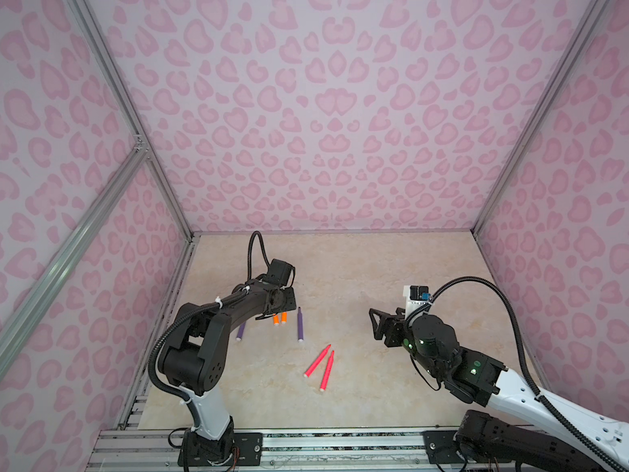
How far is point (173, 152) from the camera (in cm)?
99.3
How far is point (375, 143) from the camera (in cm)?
98.5
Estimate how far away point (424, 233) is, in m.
1.24
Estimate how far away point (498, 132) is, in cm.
95.4
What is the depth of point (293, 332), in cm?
95.6
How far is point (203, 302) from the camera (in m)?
1.03
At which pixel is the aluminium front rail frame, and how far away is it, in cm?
(351, 457), 73.9 cm
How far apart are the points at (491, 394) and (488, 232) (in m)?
0.87
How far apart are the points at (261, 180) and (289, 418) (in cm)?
76.9
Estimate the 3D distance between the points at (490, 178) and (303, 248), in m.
0.72
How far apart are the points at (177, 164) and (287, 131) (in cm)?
39.7
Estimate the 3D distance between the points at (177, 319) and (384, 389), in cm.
60.1
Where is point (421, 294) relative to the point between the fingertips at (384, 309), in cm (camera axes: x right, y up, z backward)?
5.3, 5.3, 11.7
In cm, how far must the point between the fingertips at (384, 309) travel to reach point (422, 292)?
14.0
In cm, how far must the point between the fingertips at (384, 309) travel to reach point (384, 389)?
25.4
